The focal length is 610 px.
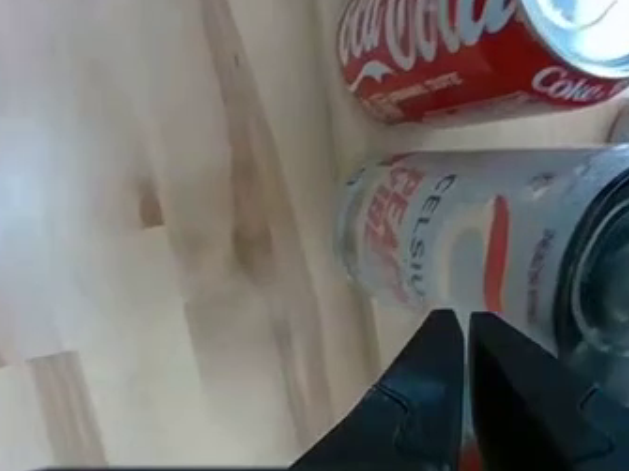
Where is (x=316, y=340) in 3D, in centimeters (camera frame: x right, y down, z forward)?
(0.2, 5.1, 29.9)

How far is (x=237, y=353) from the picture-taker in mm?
291

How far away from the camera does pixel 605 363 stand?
10.6 cm

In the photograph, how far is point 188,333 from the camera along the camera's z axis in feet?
0.936

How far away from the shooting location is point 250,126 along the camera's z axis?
28.3 centimetres

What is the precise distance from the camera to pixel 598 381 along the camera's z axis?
0.106 meters

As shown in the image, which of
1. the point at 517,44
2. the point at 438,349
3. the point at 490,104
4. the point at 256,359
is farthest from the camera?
the point at 256,359

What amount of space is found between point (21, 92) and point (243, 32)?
0.091 metres

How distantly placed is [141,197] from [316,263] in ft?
0.267

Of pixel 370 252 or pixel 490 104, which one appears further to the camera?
pixel 370 252

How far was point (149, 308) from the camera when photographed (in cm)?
28.1

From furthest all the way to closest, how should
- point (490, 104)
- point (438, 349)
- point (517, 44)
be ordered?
point (490, 104) > point (517, 44) > point (438, 349)

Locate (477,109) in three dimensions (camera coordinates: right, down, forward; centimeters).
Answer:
(4.6, -3.6, 17.0)

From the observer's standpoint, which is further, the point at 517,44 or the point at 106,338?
the point at 106,338

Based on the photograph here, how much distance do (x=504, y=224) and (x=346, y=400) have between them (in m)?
0.205

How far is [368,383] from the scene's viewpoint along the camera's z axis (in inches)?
12.11

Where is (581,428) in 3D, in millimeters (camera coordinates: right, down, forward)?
(28, 21, 61)

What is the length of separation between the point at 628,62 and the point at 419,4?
5.5cm

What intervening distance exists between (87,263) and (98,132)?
5.5 centimetres

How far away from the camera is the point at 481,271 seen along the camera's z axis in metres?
0.124

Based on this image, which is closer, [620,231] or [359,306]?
[620,231]

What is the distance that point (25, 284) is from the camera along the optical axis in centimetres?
26.9

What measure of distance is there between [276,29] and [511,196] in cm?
18.8
